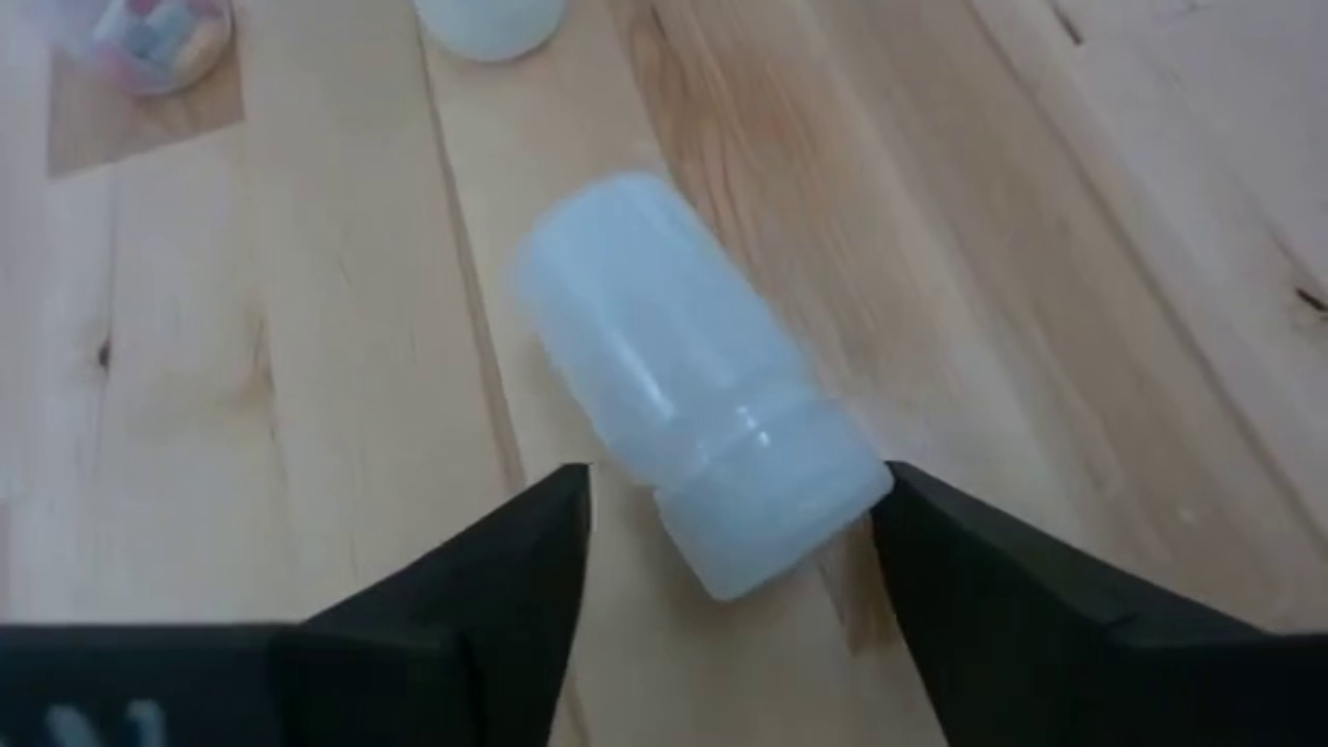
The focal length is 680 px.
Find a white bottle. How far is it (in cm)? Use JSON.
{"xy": [490, 30], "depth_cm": 14.4}
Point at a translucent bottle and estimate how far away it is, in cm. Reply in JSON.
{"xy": [150, 42], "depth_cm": 14.7}
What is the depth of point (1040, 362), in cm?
12.1
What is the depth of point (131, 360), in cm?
13.4
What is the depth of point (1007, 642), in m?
0.071
